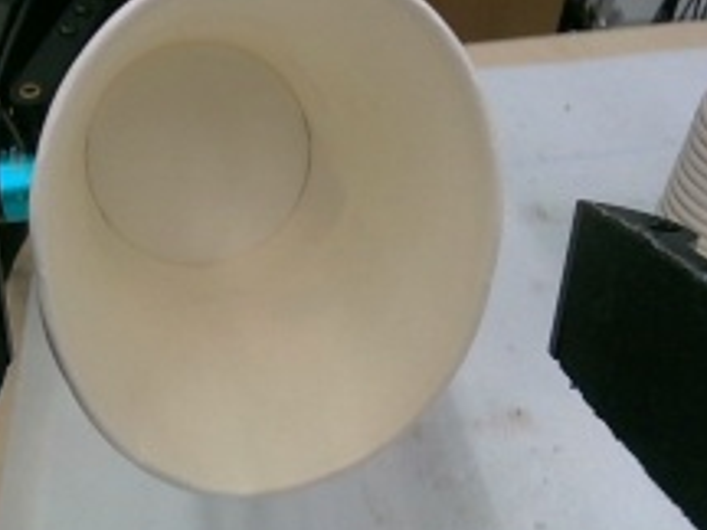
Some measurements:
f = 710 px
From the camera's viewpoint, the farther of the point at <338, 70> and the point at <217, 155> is the point at <217, 155>.
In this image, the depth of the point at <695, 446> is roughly 3 inches.
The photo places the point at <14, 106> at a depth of 7 inches.
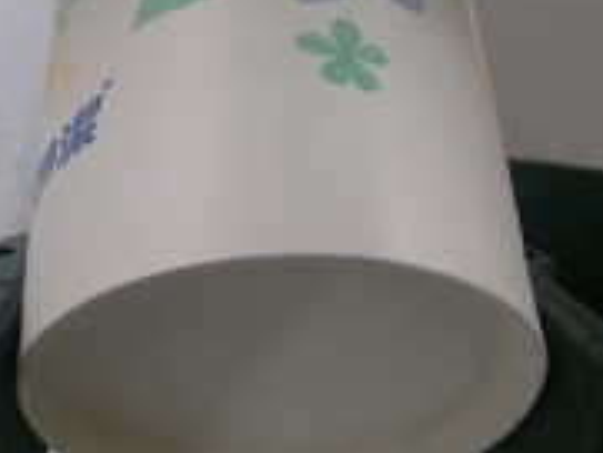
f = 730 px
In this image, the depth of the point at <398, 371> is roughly 3 inches.
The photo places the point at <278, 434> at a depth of 3 inches.
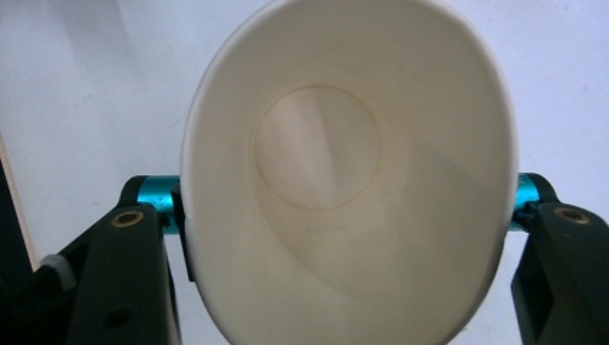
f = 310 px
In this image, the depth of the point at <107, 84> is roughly 9 inches.
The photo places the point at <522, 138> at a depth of 8 inches.
